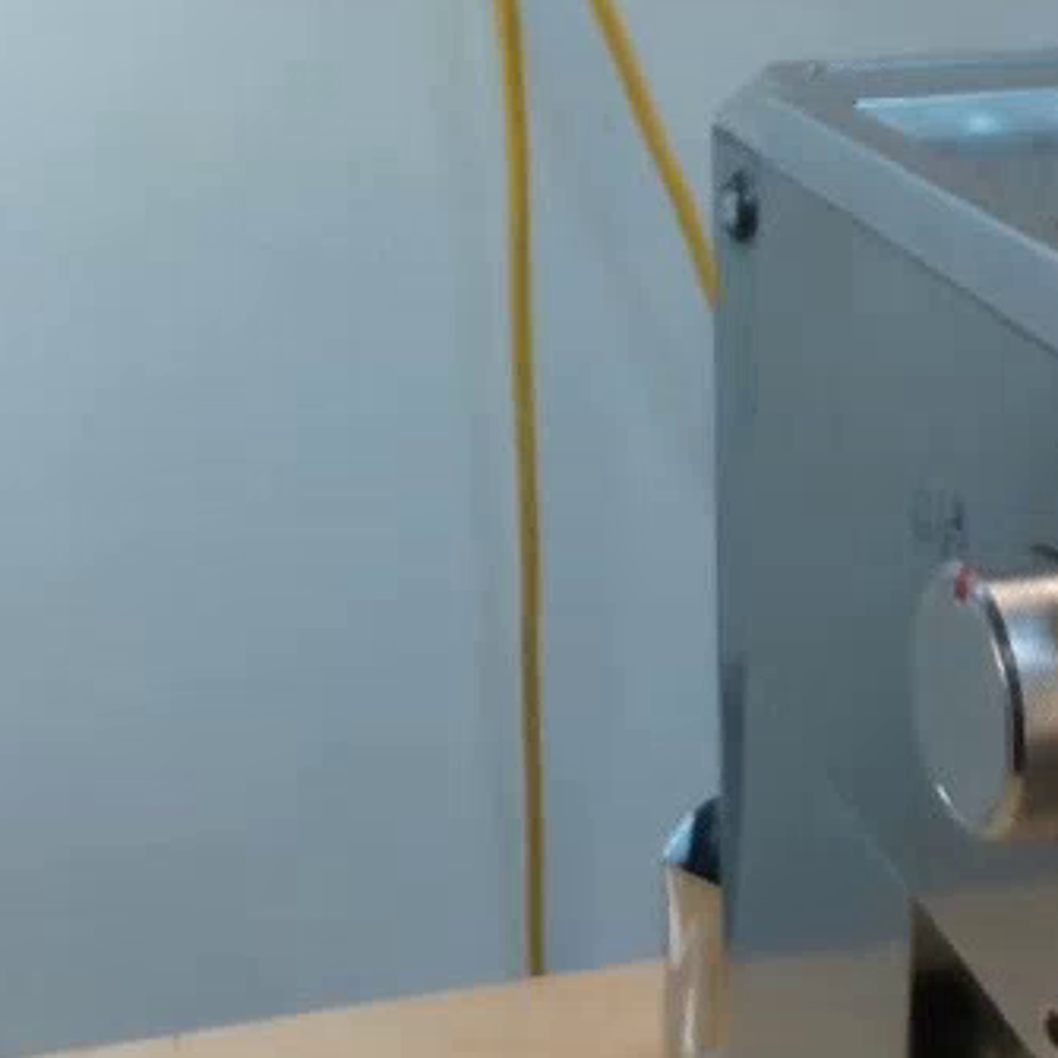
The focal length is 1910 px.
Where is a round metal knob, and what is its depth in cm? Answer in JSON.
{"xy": [1018, 667], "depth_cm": 24.4}
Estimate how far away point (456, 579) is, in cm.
111.0
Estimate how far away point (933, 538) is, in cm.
30.0
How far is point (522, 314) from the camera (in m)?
1.03
